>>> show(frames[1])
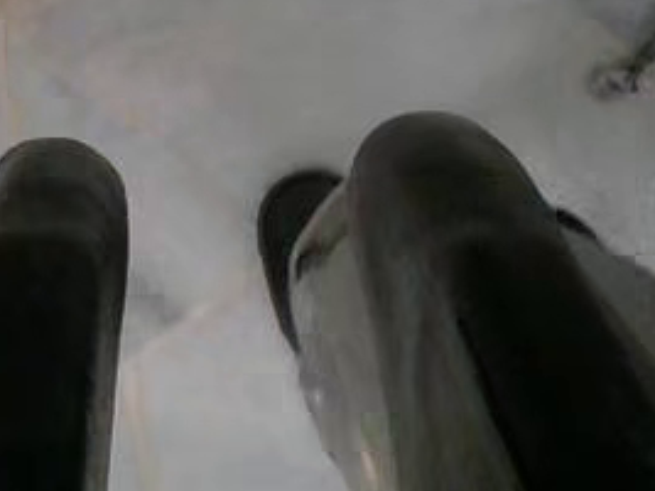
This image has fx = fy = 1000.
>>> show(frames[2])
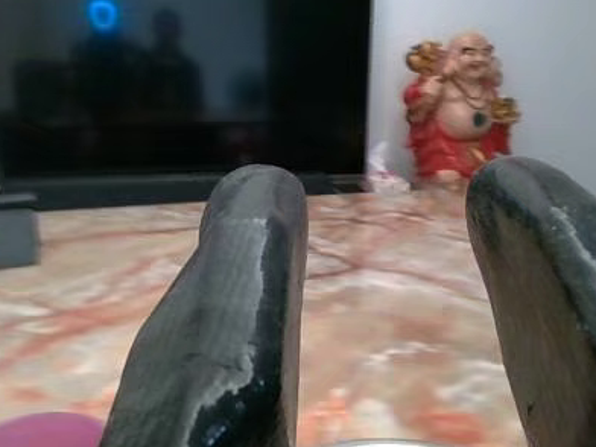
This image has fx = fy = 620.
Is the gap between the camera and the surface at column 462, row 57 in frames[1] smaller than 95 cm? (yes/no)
Yes
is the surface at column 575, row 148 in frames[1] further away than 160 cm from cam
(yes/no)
No
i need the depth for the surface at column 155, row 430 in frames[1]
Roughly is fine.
It's about 65 cm away.
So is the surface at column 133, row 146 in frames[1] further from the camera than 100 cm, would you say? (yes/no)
No
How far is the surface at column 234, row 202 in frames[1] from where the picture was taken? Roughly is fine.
62 cm.
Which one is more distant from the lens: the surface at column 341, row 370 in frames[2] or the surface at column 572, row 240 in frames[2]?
The surface at column 341, row 370 in frames[2] sits farther back.
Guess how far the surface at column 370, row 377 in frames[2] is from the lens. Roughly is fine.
The camera is 47 cm from the surface at column 370, row 377 in frames[2].
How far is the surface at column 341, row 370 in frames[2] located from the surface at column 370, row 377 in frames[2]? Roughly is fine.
2 cm
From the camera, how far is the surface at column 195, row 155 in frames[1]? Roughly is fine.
Depth: 61 cm.
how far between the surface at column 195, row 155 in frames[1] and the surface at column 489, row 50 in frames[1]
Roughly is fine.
approx 19 cm
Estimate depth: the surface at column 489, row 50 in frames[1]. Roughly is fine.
It's 62 cm away.
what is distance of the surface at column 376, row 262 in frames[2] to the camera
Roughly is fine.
About 71 cm from the camera.
